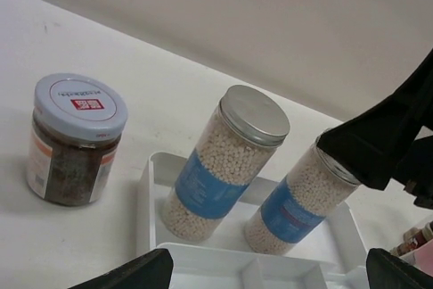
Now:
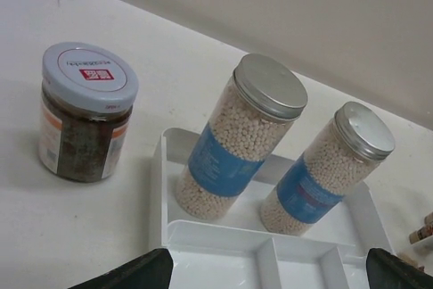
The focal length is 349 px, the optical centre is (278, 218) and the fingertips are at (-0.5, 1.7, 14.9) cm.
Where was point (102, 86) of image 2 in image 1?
[92, 115]
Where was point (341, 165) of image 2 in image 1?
[322, 188]
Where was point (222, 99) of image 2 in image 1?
[208, 127]
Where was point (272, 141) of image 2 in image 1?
[256, 166]
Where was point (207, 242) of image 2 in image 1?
[193, 263]
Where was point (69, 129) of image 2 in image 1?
[60, 156]
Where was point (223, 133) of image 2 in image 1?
[209, 159]
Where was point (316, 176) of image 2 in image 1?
[299, 198]
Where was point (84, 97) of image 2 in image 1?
[75, 127]
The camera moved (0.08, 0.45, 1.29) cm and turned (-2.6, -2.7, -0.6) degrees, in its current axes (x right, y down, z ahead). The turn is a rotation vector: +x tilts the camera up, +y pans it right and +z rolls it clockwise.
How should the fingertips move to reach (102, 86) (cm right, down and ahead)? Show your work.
Same point in image 1: (92, 115)
Lens distortion: small, but the shift is too small to rely on once the turn is undone
Depth ≈ 24.1 cm
Right of the camera ≈ -12.4 cm
Down from the camera ≈ -9.2 cm
Offset = (right, down, depth) - fingertips = (-12.4, -9.2, 24.1) - (-0.5, 1.7, 14.9) = (-11.9, -10.9, 9.2) cm
Is that point where the fingertips would close? no
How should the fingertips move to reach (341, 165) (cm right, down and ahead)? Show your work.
Same point in image 1: (322, 188)
Lens distortion: small
Without the rotation = (322, 188) rotated by (2.6, 2.7, 0.6) degrees = (339, 172)
Shift in y = 172 - 165 = 7 px, too small to triangulate
Depth ≈ 29.5 cm
Right of the camera = (x - centre x) * depth / focal length = (341 - 278) * 29.5 / 349 = 5.3 cm
Down from the camera = (y - centre y) * depth / focal length = (165 - 218) * 29.5 / 349 = -4.5 cm
Offset = (right, down, depth) - fingertips = (5.3, -4.5, 29.5) - (-0.5, 1.7, 14.9) = (5.8, -6.2, 14.6) cm
Is that point where the fingertips would close? no
